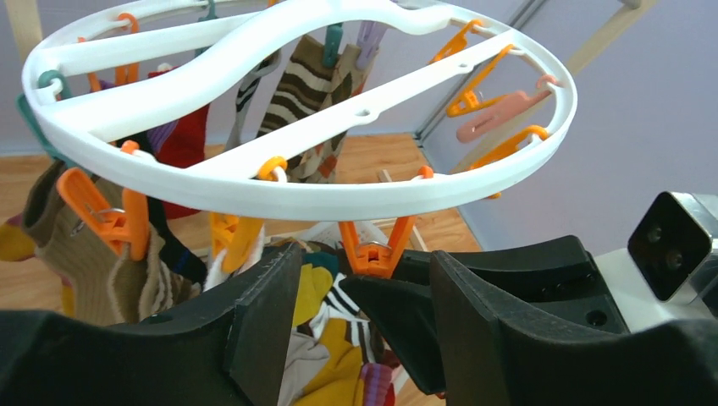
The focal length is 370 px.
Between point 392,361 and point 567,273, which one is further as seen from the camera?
point 392,361

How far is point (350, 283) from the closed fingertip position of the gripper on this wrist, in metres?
0.032

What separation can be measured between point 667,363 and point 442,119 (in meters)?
1.068

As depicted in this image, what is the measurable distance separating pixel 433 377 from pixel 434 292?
83 millimetres

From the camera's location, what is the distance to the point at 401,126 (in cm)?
103.4

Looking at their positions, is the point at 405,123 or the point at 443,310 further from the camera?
the point at 405,123

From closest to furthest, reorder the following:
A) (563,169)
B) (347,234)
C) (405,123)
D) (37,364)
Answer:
(37,364) → (347,234) → (563,169) → (405,123)

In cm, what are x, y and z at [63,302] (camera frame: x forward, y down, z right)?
(47.2, 12.5, -39.6)

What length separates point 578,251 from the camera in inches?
7.28

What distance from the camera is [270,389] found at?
107 mm

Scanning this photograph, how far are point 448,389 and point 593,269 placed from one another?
11.5 centimetres

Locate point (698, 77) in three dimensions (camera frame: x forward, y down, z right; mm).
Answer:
(608, -218, 561)

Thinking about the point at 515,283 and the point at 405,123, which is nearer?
the point at 515,283

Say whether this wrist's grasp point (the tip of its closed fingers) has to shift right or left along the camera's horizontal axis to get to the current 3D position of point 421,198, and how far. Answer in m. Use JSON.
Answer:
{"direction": "right", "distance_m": 0.022}

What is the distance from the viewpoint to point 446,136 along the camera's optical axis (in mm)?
1052

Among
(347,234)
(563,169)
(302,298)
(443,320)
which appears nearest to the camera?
(443,320)

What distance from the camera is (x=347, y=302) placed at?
571 mm

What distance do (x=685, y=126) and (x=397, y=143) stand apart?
1.982ft

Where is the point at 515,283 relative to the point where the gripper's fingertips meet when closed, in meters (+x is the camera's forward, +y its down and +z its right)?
(0.038, 0.021, 0.078)

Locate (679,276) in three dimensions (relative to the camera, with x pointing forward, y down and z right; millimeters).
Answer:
(157, 30, 137)

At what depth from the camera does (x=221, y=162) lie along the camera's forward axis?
5.29 inches

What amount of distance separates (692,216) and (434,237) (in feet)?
2.373

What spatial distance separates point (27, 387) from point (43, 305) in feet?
1.924

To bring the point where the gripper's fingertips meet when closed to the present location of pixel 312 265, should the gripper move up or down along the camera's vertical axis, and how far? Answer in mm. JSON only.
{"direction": "down", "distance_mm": 65}

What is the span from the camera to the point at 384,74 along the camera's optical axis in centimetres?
81.1

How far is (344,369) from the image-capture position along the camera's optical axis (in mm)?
489

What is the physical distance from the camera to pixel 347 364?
49.2 centimetres
